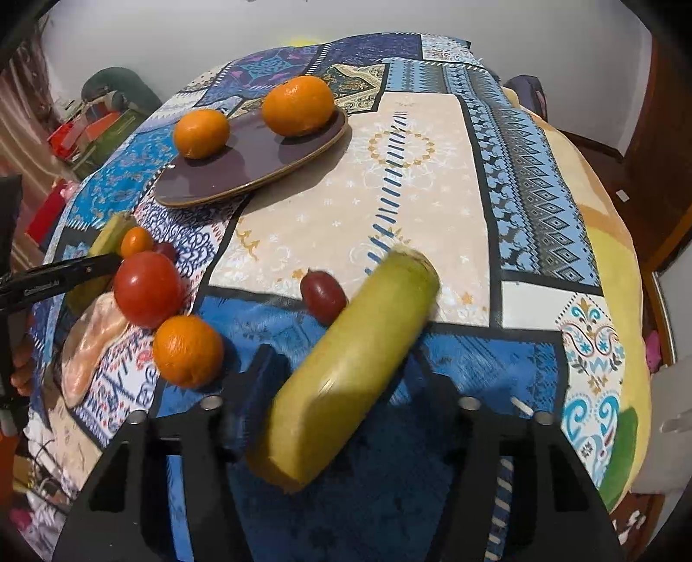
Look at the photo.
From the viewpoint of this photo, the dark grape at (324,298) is 0.122 m away.
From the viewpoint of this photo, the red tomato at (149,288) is 0.124 m away.
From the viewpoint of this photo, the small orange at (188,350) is 0.103 m away.
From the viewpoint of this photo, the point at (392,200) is 0.165 m away.
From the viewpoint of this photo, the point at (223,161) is 0.228 m away.
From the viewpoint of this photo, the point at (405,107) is 0.227 m away.
